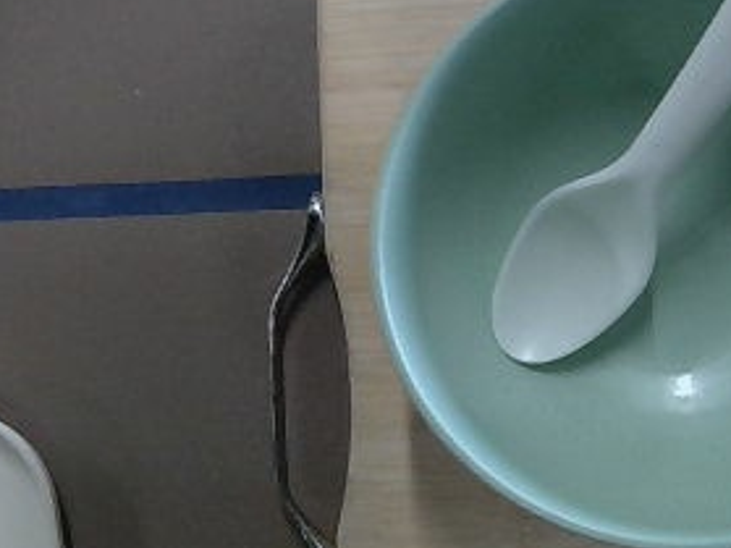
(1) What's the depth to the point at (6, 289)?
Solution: Around 367 mm.
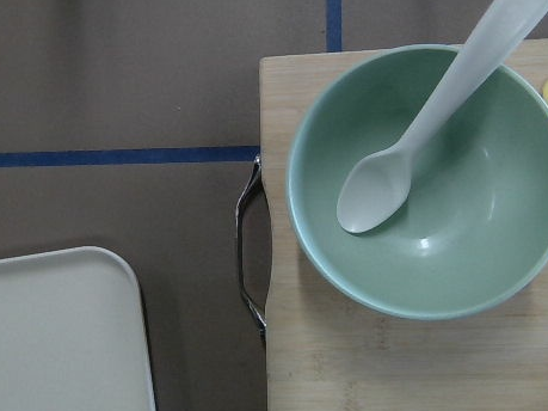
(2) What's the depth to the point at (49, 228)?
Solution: Around 377 mm.
